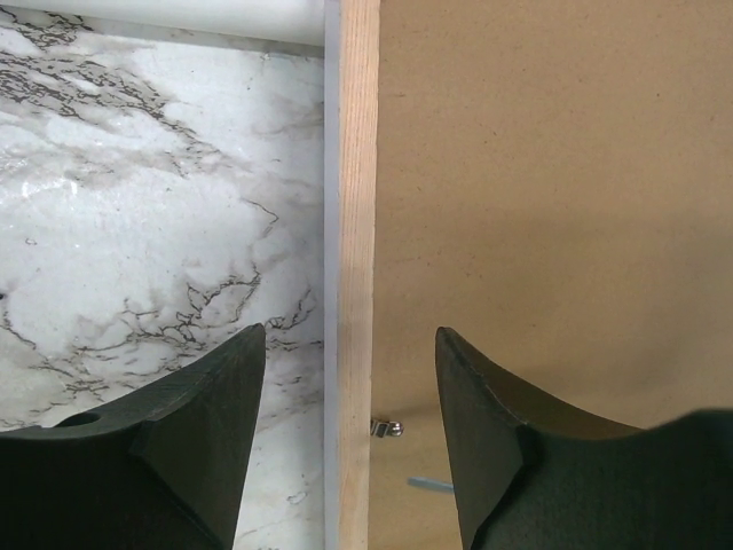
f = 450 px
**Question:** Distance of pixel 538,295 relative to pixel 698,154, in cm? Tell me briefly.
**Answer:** A straight line from pixel 698,154 to pixel 538,295 would be 11.8 centimetres long.

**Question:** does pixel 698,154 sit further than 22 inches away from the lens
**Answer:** No

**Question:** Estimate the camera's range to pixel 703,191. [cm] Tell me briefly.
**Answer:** Seen from the camera, pixel 703,191 lies at a depth of 24.2 centimetres.

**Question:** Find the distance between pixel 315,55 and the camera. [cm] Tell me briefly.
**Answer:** Relative to the camera, pixel 315,55 sits at a depth of 19.5 centimetres.

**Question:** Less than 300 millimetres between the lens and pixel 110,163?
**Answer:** Yes

